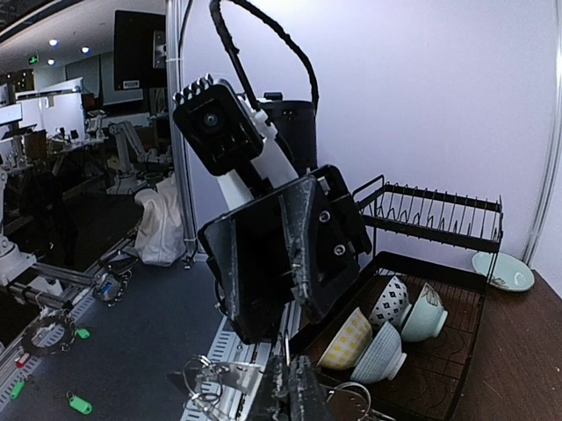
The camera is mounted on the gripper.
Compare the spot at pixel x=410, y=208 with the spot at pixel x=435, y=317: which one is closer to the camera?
spot at pixel x=435, y=317
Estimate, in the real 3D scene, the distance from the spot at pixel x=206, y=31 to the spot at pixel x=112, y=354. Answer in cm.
72.5
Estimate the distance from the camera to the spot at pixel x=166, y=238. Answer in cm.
72.3
